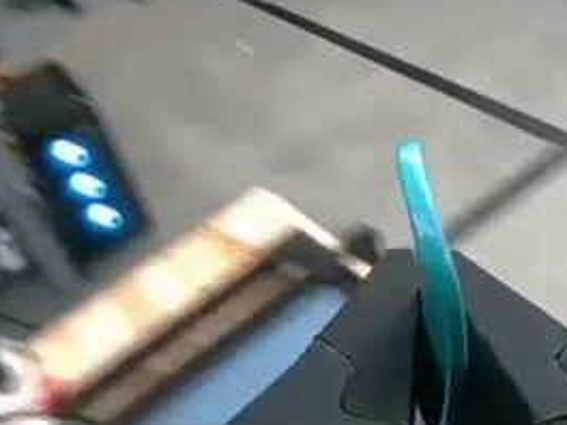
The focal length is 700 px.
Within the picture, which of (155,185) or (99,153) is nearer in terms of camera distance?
(99,153)

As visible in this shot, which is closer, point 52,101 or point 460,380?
point 460,380

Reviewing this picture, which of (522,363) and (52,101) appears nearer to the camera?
(522,363)

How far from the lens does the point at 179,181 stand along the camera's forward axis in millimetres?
2468

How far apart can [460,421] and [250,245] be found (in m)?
0.707

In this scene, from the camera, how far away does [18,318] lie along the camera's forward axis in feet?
6.411

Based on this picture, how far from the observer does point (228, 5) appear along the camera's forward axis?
348.5cm

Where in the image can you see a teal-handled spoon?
(432, 269)

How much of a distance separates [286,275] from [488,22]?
2.242m

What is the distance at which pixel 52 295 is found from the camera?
1.989m

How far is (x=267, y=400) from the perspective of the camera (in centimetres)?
6.5

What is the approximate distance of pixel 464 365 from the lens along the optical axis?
3.20 inches

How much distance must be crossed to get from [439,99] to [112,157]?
42.88 inches

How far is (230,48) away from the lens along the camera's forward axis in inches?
123.21

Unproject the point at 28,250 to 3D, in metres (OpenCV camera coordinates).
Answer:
(-0.598, 0.086, 1.757)

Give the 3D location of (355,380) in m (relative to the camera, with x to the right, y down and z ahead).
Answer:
(0.007, 0.016, 0.066)

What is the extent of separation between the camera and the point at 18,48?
3.833m

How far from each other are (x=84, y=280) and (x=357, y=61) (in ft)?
4.262
